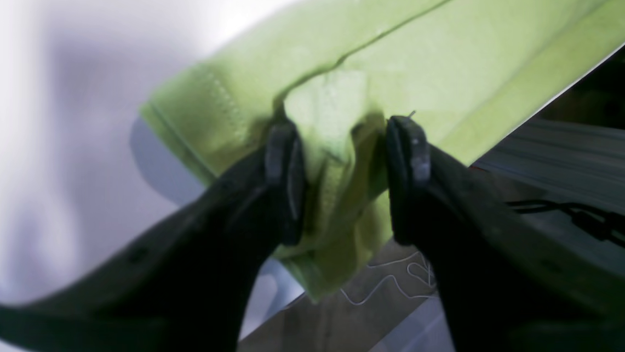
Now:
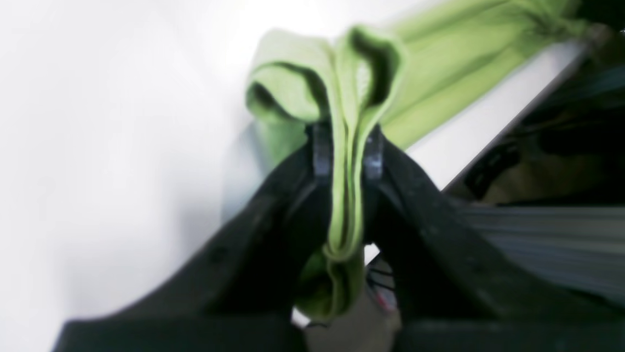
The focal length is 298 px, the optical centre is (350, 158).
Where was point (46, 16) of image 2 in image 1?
out of view
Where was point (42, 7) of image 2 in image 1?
out of view
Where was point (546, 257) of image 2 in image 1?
[622, 188]
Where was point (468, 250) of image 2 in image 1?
on the gripper
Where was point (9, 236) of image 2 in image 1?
out of view
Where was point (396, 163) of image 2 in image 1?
on the gripper
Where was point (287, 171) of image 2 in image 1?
on the gripper
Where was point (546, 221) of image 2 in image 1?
out of view
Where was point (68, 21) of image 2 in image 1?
out of view
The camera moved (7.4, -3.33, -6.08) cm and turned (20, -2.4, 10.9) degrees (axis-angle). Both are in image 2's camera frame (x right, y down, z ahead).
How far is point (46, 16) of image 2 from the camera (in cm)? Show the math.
Match in image 1: out of view, so can't triangulate
Depth by eye ≈ 16.9 cm
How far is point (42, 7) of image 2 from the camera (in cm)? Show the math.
Match in image 1: out of view, so can't triangulate
Depth by eye ≈ 16.9 cm
